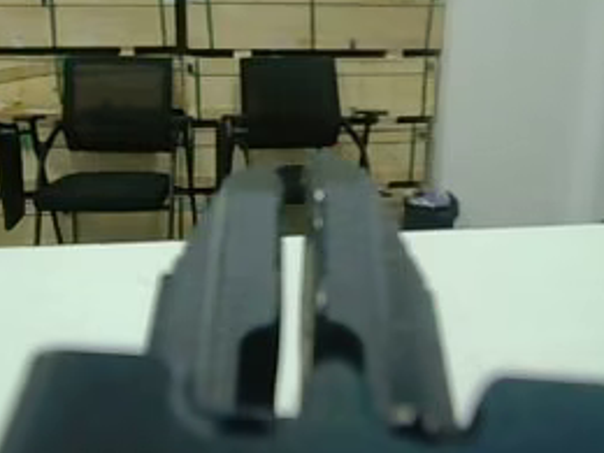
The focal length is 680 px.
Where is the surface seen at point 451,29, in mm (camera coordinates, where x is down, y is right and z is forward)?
(-860, 652, 3013)

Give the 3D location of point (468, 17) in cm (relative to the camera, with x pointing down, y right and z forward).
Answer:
(-90.6, 71.8, 299.8)

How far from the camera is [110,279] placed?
0.560m

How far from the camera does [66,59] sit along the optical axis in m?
3.046

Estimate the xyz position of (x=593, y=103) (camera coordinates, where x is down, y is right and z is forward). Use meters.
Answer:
(-0.545, 1.290, 3.069)

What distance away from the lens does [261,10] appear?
127.23 inches

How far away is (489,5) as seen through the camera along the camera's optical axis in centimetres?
297.9

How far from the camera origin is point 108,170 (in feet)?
9.843

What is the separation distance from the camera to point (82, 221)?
9.521 ft

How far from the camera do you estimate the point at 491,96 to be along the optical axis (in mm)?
3090

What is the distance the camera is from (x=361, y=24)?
3.289 m

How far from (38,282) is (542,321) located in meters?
0.395

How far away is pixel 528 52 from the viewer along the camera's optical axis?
302.6 centimetres
